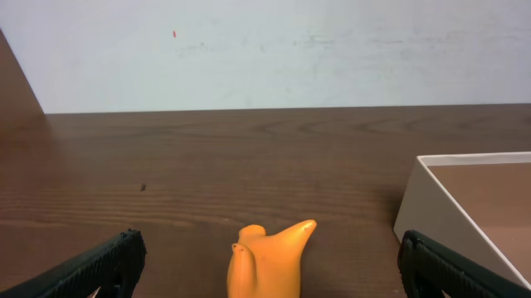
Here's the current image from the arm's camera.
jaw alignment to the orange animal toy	left 0.1 inches / down 3.7 inches
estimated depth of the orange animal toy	7.8 inches
